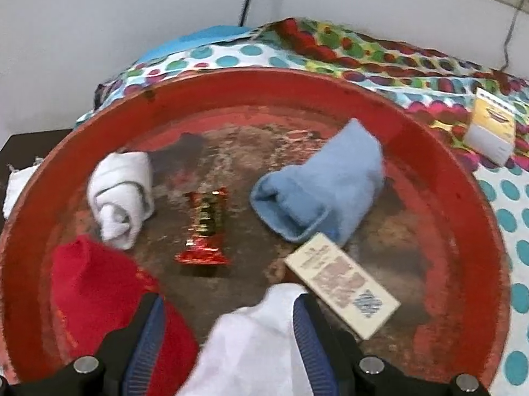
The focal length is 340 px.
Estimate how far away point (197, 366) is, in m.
0.141
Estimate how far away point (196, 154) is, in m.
0.270
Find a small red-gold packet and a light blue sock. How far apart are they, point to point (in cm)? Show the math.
Small red-gold packet: at (205, 238), depth ~ 19.6 cm
Light blue sock: at (326, 194), depth ~ 19.3 cm
Gap across the image ~ 7.6 cm
Depth gap = 19.6 - 19.3 = 0.3 cm
Total distance = sqrt(gap across the image**2 + depth gap**2) = sqrt(7.6**2 + 0.3**2) = 7.6 cm
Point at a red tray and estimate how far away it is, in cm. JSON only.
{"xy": [220, 128], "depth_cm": 28.7}
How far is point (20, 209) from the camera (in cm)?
20.1
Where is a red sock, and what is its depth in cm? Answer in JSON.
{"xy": [98, 285], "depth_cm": 14.2}
